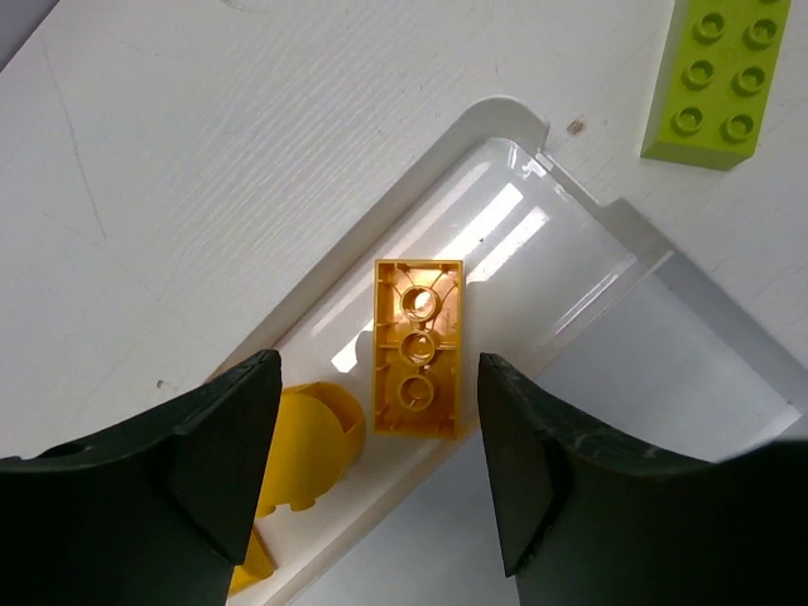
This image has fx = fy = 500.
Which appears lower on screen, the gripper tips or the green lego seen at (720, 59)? the gripper tips
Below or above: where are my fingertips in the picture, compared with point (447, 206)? below
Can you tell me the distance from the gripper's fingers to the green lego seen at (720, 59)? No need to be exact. 16 cm
